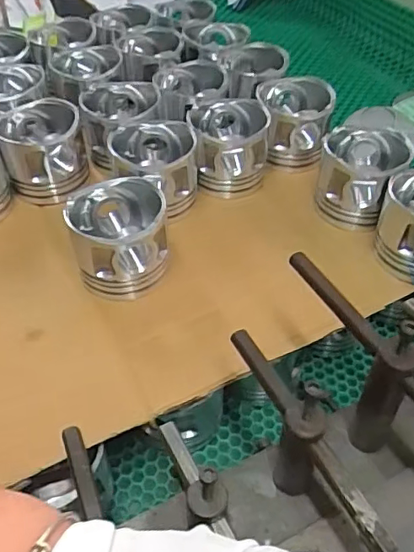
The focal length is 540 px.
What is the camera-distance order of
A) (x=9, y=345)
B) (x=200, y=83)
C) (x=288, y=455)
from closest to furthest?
(x=288, y=455) → (x=9, y=345) → (x=200, y=83)

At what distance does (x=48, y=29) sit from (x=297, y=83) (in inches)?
13.71

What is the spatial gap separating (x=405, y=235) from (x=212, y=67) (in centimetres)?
31.7

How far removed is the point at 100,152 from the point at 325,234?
0.260 metres

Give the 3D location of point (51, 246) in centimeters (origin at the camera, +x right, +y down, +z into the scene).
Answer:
(-15.5, -2.9, 54.3)

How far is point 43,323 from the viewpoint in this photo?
473 millimetres

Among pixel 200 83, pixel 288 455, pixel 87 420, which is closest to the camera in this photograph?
pixel 288 455

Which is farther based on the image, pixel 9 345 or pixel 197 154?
pixel 197 154

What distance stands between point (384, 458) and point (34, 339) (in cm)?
28.9

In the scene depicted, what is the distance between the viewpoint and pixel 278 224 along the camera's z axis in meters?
0.562

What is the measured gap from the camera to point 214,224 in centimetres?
56.1

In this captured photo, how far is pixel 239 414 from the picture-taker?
1.655 ft

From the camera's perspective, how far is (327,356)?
0.541 meters

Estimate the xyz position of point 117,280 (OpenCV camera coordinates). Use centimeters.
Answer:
(-7.7, 0.4, 47.3)

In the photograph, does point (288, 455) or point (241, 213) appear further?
point (241, 213)

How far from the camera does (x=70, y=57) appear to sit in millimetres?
670

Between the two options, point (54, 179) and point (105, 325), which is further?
point (54, 179)

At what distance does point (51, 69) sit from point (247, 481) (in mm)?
513

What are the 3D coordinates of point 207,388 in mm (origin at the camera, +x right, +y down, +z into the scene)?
(0, 88, 425)

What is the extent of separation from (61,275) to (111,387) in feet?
0.451

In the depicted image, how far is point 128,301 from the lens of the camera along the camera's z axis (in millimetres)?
489

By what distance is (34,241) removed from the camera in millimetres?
550

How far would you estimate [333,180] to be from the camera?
0.537 meters
